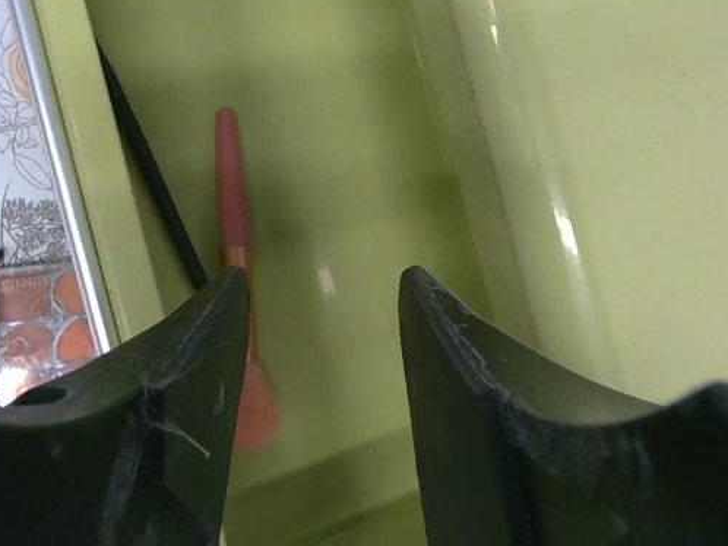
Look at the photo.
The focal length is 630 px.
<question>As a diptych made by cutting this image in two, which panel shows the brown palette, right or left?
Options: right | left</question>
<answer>left</answer>
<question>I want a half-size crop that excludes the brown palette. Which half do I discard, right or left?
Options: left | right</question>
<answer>left</answer>
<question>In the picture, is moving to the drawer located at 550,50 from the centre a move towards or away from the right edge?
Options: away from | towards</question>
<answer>towards</answer>
